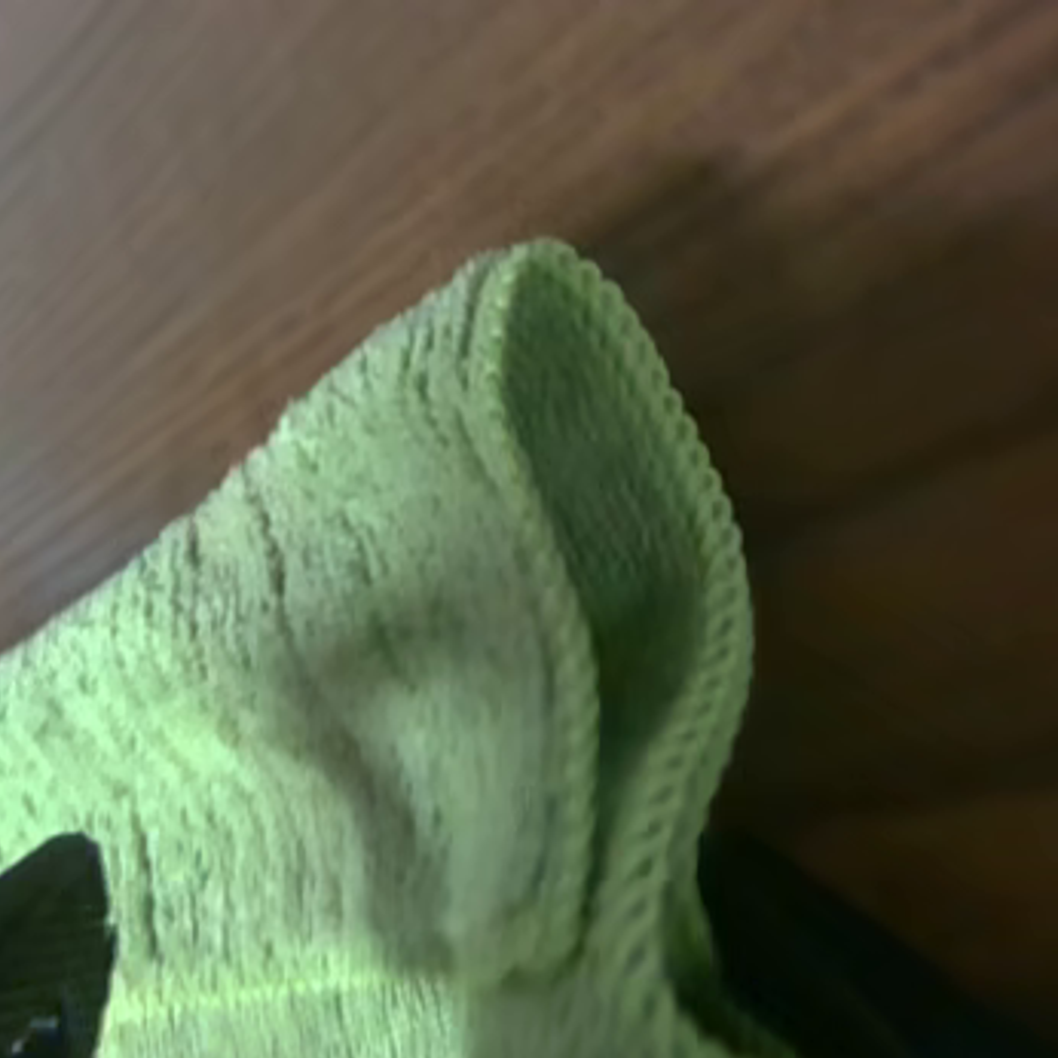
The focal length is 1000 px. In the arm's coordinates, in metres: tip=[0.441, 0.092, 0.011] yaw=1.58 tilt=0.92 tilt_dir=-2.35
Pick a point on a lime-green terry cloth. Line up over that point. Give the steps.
Lime-green terry cloth: at (374, 717)
Spot straight below the gripper: (416, 906)
Offset right in the image ≈ -0.004 m
Offset up in the image ≈ 0.018 m
Image right, in the arm's axes = (cos(yaw), sin(yaw)) = (cos(1.58), sin(1.58)) = (-0.009, 1.000)
Image up, in the arm's axes = (-sin(yaw), cos(yaw)) = (-1.000, -0.009)
Move = offset right × image right + offset up × image up = -0.004 × (-0.009, 1.000) + 0.018 × (-1.000, -0.009) = (-0.018, -0.004) m
New position = tip + move = (0.441, 0.092) + (-0.018, -0.004) = (0.423, 0.088) m
Length of the move = √((-0.018)² + (-0.004)²) = 0.018 m
Already lined up (within 0.02 m)? 0.018 < 0.02, so yes
